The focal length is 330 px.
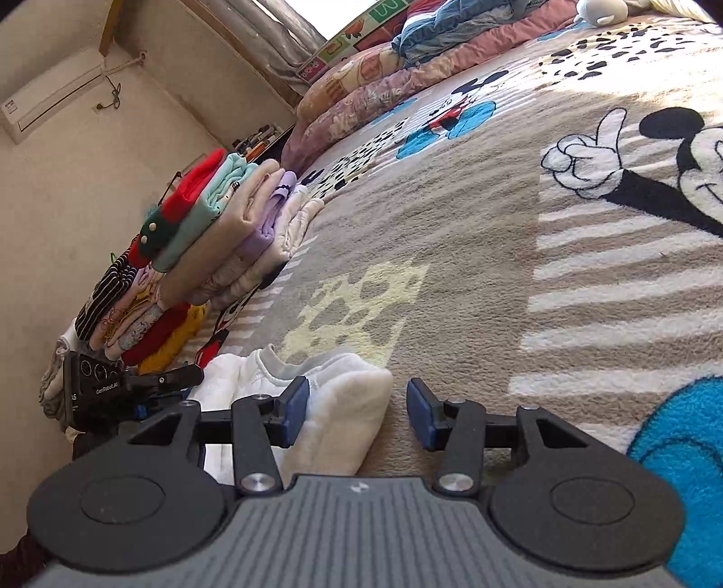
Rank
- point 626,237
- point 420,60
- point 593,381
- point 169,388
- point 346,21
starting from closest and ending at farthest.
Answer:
1. point 593,381
2. point 626,237
3. point 169,388
4. point 420,60
5. point 346,21

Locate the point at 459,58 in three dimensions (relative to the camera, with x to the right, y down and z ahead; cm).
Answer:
(29.8, -71.1, 74.6)

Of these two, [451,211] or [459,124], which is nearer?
[451,211]

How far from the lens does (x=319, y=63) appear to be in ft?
4.379

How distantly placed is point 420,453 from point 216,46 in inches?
89.69

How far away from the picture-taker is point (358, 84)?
3.464 feet

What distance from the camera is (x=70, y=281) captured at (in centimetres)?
137.8

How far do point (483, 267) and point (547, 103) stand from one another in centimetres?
25.0

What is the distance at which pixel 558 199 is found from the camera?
0.177 m

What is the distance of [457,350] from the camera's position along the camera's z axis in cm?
16.3

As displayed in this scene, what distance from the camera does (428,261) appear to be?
23.5 cm

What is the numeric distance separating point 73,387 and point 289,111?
6.311ft

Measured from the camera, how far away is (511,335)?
0.476 ft

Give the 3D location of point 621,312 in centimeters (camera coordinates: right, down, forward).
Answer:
(11.0, 0.3, 10.8)

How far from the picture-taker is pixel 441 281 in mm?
209

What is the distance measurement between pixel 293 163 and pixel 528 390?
1453 mm

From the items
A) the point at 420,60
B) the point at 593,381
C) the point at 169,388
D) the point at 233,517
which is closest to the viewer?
the point at 233,517

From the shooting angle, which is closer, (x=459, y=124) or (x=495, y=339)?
(x=495, y=339)

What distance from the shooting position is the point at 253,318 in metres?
0.400

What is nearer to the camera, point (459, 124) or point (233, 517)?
point (233, 517)

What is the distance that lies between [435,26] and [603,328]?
41.82 inches

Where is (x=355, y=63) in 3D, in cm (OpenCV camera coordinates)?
(-0.2, -91.3, 103.6)

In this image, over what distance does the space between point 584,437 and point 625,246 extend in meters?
0.113
